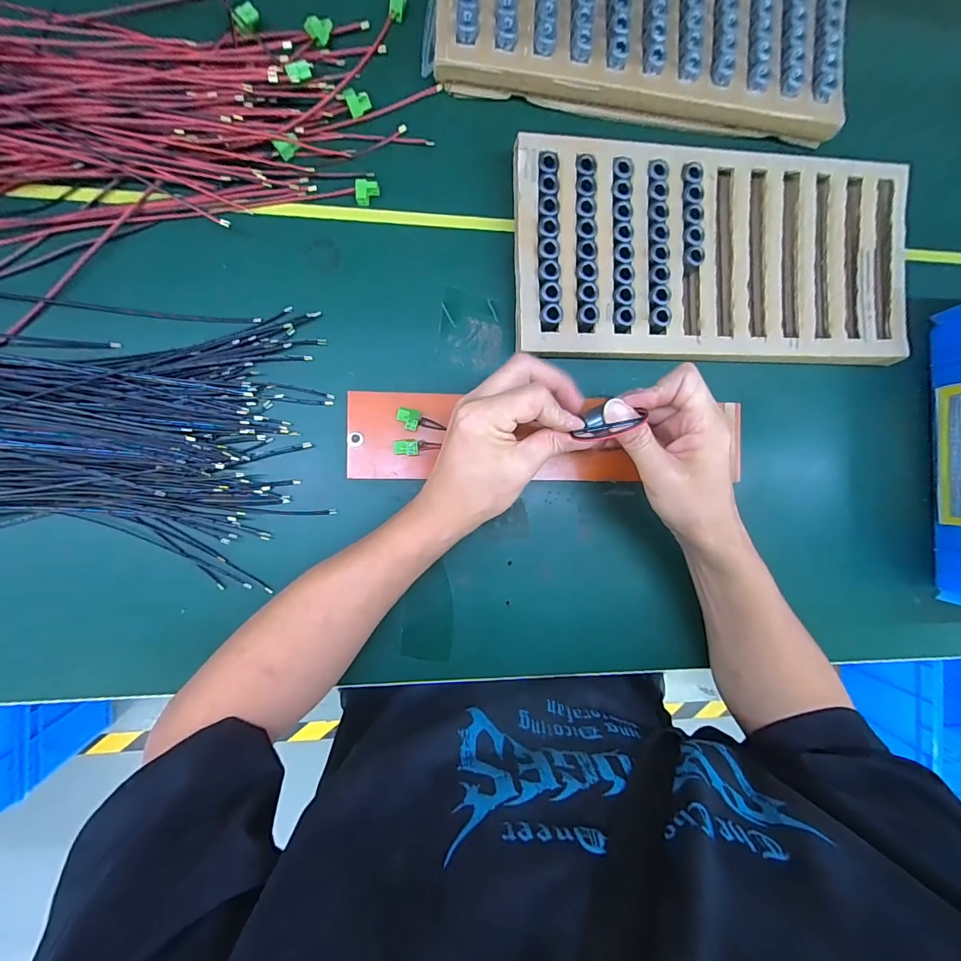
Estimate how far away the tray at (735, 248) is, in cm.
39.5
